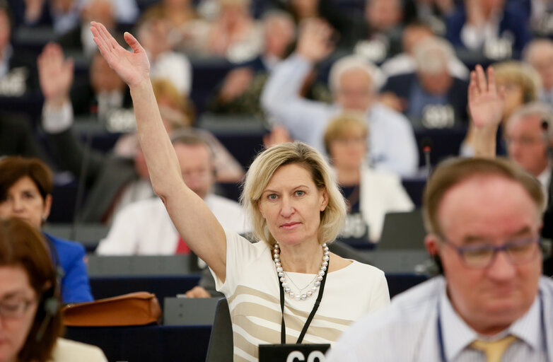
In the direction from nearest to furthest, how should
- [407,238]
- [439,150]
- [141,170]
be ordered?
[407,238] → [141,170] → [439,150]

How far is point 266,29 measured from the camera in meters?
16.0

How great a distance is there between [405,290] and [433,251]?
347cm

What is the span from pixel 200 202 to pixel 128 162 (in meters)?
5.70

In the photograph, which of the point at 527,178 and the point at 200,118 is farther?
the point at 200,118

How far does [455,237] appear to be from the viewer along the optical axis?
2.94m

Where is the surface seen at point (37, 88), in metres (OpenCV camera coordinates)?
(-2.23, -0.86, 14.87)

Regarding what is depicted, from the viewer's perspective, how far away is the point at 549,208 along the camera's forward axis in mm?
6551

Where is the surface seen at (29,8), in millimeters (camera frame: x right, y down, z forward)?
(-2880, -2015, 18566)

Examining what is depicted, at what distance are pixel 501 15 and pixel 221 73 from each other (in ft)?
10.5

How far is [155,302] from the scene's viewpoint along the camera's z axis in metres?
5.50

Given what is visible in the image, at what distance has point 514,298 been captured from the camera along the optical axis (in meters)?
2.89

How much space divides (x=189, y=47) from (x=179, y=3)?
0.65m

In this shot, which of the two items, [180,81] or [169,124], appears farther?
[180,81]

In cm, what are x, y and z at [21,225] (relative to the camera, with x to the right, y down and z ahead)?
(-53, 9, 330)

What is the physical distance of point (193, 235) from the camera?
4.79 m

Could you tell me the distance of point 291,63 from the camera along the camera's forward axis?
41.0ft

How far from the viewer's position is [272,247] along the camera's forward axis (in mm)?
5276

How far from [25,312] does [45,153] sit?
32.2 feet

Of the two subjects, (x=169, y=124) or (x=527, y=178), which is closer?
(x=527, y=178)

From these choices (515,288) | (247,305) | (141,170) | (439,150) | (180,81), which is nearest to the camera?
(515,288)

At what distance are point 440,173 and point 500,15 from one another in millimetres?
14147

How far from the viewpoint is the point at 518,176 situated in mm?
2974
